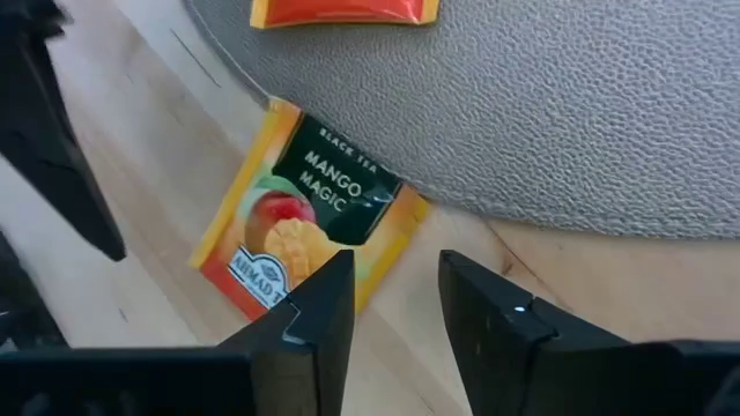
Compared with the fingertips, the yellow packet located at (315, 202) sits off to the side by 2.8 cm to the left.
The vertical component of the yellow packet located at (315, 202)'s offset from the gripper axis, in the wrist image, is 1.2 cm up.
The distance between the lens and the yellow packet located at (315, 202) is 12.6 cm.
